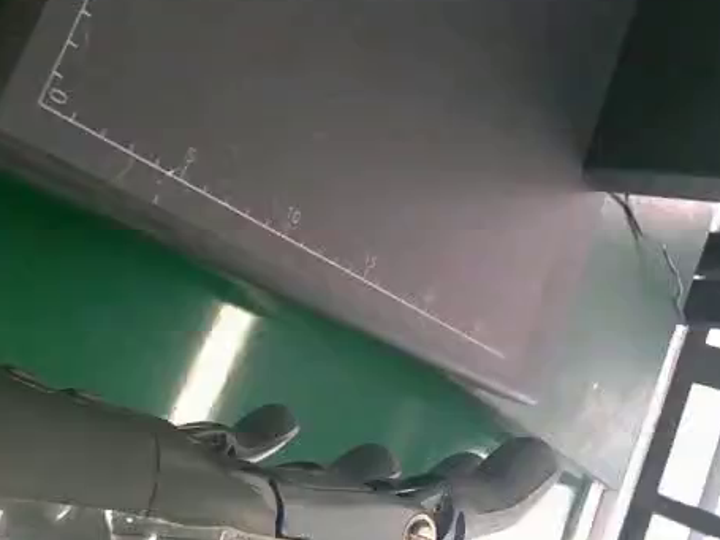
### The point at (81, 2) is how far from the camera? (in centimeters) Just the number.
15.7

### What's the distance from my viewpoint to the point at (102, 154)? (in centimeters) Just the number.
16.7

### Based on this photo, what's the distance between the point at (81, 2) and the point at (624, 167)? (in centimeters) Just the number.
24.3

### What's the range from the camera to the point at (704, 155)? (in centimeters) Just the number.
29.0

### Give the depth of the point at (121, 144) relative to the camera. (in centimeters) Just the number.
17.0

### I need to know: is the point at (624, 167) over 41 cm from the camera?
no

